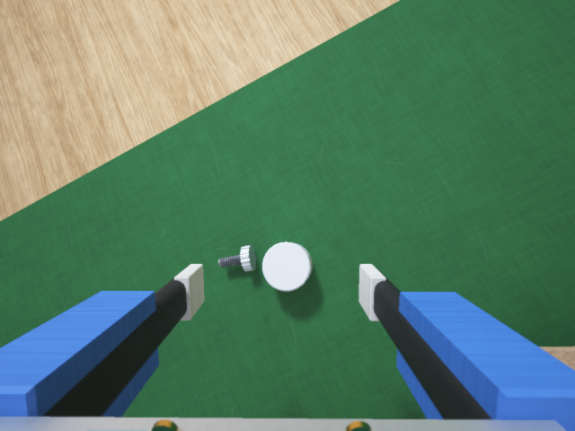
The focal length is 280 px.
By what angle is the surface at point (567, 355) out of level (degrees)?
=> 42°
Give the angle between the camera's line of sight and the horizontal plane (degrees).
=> 79°
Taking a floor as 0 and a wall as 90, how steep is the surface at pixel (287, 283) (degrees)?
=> 0°
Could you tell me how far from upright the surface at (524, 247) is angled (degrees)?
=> 90°
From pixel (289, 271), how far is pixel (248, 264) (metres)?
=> 0.040 m
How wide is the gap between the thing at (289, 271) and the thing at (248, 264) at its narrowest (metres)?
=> 0.012 m
